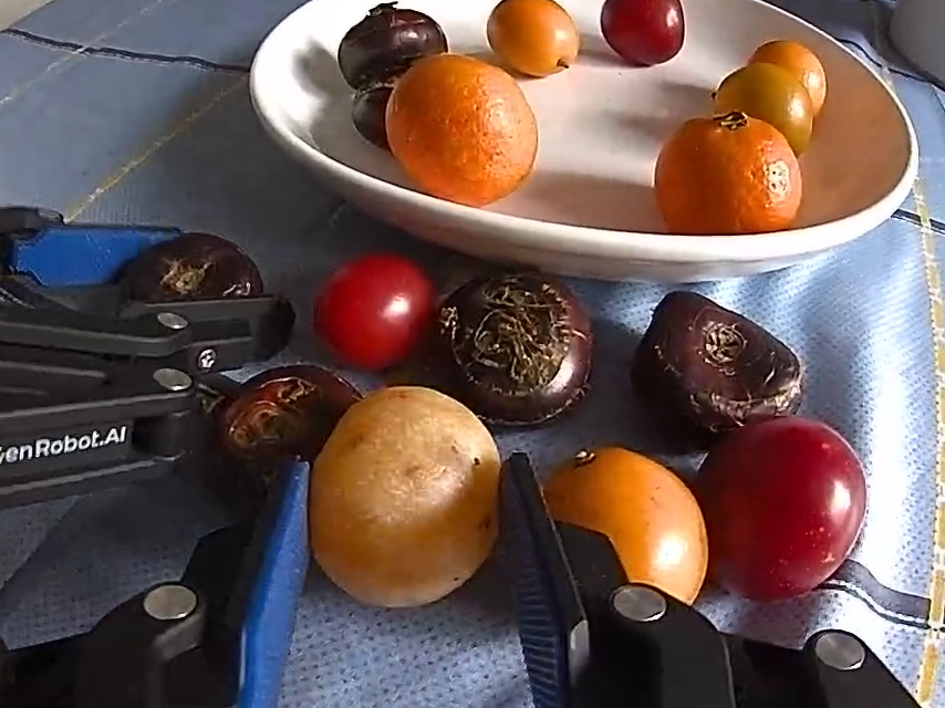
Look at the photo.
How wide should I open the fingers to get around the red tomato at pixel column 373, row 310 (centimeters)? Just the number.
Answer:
3.0
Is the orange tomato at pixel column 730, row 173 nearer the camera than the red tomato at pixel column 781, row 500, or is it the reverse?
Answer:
red tomato
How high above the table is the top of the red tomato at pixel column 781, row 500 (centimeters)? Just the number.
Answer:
3.3
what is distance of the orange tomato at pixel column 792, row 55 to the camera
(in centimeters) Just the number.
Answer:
22.7
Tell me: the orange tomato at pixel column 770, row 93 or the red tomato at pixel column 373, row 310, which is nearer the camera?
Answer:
red tomato
